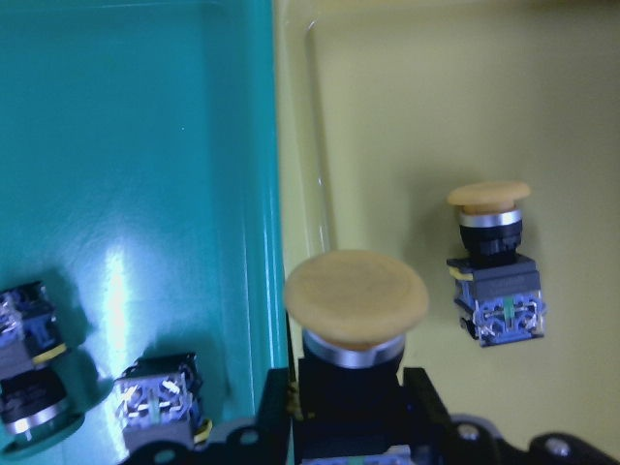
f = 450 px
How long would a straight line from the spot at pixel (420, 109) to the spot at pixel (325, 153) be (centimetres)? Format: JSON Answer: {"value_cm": 5.5}
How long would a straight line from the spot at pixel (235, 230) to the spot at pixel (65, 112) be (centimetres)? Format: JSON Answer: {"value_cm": 10.3}
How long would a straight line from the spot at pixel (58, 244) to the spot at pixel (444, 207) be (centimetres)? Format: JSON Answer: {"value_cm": 20.3}
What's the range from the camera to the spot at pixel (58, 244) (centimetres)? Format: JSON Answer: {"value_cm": 23.0}
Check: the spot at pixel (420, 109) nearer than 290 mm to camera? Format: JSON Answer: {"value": true}
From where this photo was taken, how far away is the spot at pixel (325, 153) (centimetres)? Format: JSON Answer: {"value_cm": 23.4}
